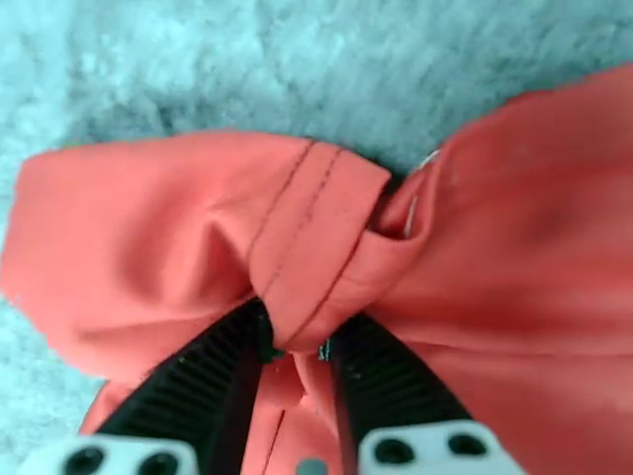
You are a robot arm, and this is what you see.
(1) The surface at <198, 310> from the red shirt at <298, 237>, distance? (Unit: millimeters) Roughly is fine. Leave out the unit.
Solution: 41
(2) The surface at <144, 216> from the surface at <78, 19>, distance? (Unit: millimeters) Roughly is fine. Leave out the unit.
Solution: 47
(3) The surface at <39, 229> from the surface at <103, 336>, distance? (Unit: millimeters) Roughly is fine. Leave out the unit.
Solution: 37
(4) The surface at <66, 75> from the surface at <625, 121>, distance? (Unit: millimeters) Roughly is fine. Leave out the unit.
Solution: 128
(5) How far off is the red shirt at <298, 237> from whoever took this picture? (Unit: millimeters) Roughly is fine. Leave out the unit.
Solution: 112
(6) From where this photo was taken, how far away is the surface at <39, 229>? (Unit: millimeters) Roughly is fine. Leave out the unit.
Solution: 122
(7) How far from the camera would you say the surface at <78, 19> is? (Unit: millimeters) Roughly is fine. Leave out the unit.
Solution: 99
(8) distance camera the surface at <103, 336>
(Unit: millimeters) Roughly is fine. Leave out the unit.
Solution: 136
